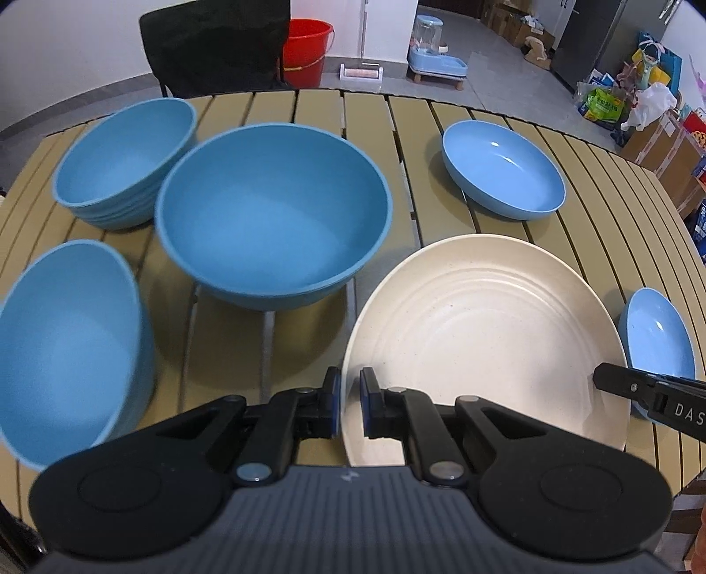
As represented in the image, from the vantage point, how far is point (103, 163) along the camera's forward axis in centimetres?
24.5

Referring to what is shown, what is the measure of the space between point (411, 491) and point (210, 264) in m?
0.211

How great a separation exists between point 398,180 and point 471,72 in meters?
1.867

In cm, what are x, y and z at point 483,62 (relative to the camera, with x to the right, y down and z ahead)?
(87.6, -158.1, 169.5)

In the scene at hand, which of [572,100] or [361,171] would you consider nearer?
[361,171]

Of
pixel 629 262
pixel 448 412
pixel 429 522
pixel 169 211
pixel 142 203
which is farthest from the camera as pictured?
pixel 629 262

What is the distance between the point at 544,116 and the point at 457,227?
1.774 metres

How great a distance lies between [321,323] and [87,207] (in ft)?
0.673

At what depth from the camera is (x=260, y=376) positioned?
0.207 m

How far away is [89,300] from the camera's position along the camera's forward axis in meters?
0.189

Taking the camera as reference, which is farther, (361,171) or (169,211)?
(361,171)

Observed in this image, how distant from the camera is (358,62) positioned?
4.160 ft

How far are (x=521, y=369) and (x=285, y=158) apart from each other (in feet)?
0.759

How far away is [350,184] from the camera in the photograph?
0.770ft

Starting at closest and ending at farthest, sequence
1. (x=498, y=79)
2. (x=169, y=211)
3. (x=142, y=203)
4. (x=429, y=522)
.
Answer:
(x=429, y=522) < (x=169, y=211) < (x=142, y=203) < (x=498, y=79)

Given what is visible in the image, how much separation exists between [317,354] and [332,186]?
0.127m

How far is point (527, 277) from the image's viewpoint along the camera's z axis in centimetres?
20.0

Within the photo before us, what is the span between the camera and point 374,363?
0.571ft

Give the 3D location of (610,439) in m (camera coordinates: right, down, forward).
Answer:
(0.167, 0.094, 0.151)

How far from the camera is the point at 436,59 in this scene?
4.126 ft

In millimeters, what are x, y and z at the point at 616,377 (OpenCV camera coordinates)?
(161, 50, 151)

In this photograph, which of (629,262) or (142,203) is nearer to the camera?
(142,203)

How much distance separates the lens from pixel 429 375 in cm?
18.5
